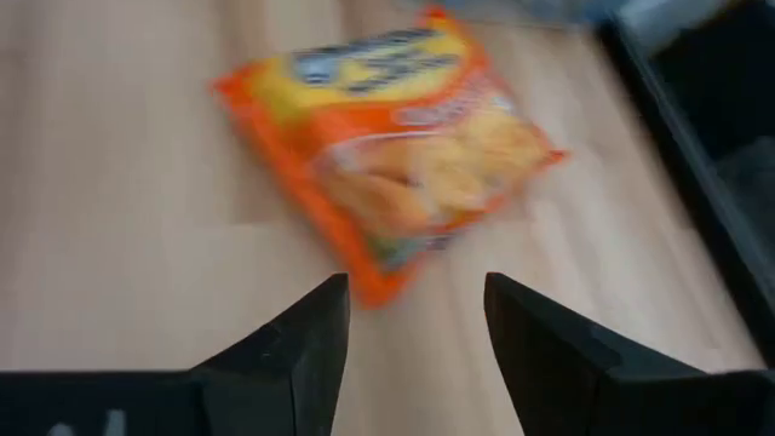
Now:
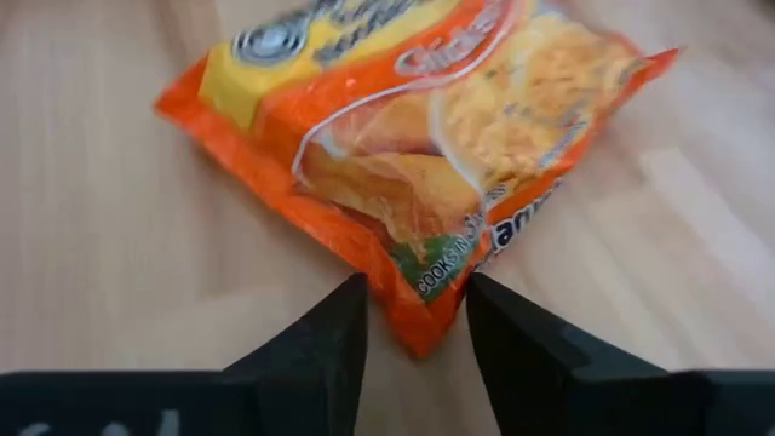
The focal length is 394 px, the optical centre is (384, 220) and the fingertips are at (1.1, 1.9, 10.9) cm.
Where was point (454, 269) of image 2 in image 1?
[408, 258]
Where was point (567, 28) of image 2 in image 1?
[510, 121]
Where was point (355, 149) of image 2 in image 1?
[359, 166]
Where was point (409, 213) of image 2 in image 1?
[384, 219]
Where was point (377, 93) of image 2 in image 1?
[381, 132]
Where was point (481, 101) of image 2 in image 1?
[448, 155]
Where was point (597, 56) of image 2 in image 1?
[524, 144]
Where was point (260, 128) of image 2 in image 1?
[293, 130]
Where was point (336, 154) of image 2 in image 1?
[345, 165]
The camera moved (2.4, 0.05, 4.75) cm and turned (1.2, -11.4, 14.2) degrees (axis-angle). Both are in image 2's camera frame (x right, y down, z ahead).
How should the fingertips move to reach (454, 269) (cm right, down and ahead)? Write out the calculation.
Same point in image 1: (408, 258)
Lens distortion: small
With the camera's turn undone = (408, 258) rotated by (-1.2, 11.4, -14.2) degrees = (498, 251)
Disparity in x = 498 − 454 = 44 px
Pixels from centre = 498 − 384 = 114 px
Depth = (focal length × move right − pixels from centre × move ahead) / disparity = (394 × 2.4 − 114 × 4.75) / 44 = (945.6 − 541.5) / 44 = 404.1 / 44 = 9.2 cm
Right of the camera = (x − centre x) × depth / focal length = (454 − 384) × 9.2 / 394 = 1.6 cm
Down from the camera = (y − centre y) × depth / focal length = (269 − 220) × 9.2 / 394 = 1.1 cm
Offset = (right, down, depth) − fingertips = (1.6, 1.1, 9.2) − (1.1, 1.9, 10.9) = (0.5, -0.8, -1.7) cm
Is that point where the fingertips would close? maybe
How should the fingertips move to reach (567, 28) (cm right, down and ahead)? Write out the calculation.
Same point in image 1: (510, 121)
Lens distortion: small
With the camera's turn undone = (510, 121) rotated by (-1.2, 11.4, -14.2) degrees = (571, 82)
Disparity in y = 82 − 28 = 54 px
Pixels from centre = 82 − 220 = -138 px
Depth = (focal length × move down − pixels from centre × move ahead) / disparity = (394 × 0.05 − (-138) × 4.75) / 54 = (19.7 − (-655.5)) / 54 = 675.2 / 54 = 12.5 cm
Right of the camera = (x − centre x) × depth / focal length = (567 − 384) × 12.5 / 394 = 5.8 cm
Down from the camera = (y − centre y) × depth / focal length = (28 − 220) × 12.5 / 394 = -6.1 cm
Offset = (right, down, depth) − fingertips = (5.8, -6.1, 12.5) − (1.1, 1.9, 10.9) = (4.7, -8.0, 1.6) cm
Is that point where the fingertips would close? no
